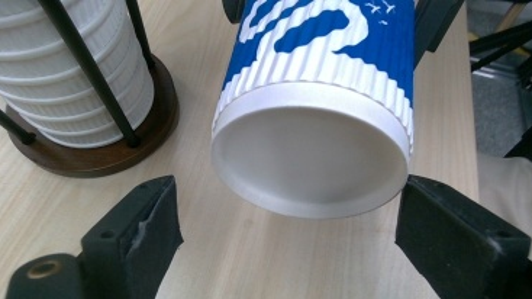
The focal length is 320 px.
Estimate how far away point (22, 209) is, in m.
0.186
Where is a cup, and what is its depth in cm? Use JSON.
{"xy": [312, 137], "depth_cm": 8.2}
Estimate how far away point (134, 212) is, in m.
0.076
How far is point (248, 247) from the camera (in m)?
0.187
